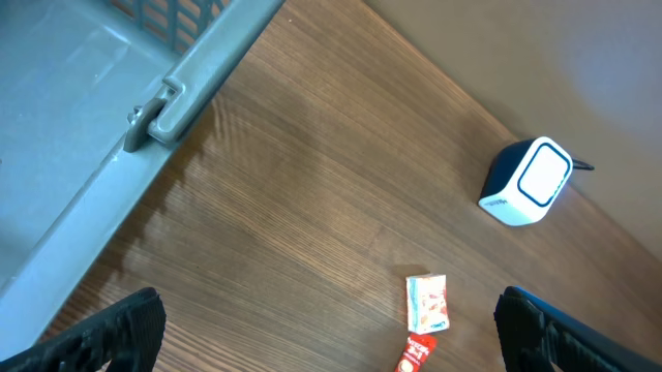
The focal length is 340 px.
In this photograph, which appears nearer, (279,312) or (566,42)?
(279,312)

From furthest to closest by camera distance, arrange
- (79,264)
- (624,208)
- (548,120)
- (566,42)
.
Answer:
1. (624,208)
2. (548,120)
3. (566,42)
4. (79,264)

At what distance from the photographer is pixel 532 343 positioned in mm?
79

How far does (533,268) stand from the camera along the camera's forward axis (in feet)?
1.84

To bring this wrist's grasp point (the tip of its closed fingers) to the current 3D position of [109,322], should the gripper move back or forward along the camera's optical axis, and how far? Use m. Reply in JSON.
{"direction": "back", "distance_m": 0.021}

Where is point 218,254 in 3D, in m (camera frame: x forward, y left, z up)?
(0.378, 0.129, -0.077)

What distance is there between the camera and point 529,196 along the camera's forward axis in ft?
1.61

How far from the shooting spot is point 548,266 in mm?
575

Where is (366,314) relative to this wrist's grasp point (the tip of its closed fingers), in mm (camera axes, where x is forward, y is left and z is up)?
(341, -45, -132)

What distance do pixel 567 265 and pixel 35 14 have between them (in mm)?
831

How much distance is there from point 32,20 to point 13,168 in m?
0.16

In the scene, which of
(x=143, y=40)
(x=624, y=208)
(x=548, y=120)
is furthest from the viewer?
(x=624, y=208)

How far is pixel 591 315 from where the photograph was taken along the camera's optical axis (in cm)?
59.8

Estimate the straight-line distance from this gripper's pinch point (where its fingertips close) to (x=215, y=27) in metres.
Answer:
0.19

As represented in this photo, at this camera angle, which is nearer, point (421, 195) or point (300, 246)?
point (300, 246)

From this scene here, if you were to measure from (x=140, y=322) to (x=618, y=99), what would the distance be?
0.59m

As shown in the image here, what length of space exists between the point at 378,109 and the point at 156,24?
0.29m

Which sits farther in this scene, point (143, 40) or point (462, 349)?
point (462, 349)

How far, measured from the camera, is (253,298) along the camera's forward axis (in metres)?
0.39

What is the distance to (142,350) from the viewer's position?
3.38 inches

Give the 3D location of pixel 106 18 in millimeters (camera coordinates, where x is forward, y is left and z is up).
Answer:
(368, 251, 187)

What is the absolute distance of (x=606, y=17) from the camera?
0.38m

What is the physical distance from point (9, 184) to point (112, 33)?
0.19 metres

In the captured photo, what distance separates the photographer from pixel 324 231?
0.43 meters

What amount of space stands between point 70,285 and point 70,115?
9.24 inches

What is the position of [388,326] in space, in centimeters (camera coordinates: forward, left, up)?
(44.5, -7.4, -18.5)

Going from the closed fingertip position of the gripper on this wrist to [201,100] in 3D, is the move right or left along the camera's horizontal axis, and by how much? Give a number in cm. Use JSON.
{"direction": "left", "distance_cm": 7.7}
